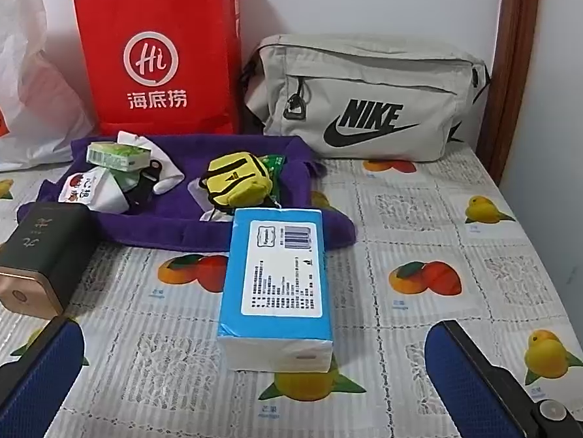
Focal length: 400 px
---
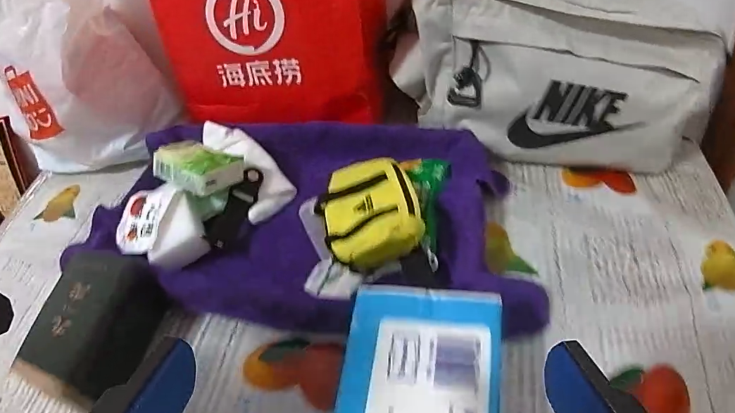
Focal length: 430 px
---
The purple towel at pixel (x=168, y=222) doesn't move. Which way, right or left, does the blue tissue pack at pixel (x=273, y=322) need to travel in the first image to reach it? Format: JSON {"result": "left"}
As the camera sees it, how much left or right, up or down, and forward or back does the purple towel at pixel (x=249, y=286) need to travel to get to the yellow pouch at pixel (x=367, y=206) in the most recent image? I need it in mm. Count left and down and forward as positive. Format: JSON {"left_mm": -83, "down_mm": -57, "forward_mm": 49}
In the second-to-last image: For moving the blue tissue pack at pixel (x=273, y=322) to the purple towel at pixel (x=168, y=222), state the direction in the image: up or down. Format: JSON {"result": "up"}
